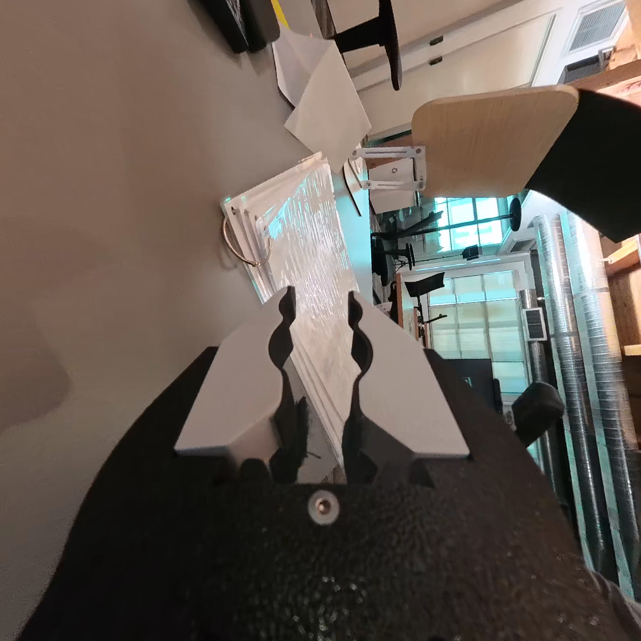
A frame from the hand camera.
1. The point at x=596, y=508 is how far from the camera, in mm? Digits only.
3751
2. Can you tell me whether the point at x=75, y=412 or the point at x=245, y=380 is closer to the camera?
point at x=245, y=380
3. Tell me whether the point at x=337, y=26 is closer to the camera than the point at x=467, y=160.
Nope.
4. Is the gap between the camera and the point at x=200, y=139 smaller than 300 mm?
Yep.
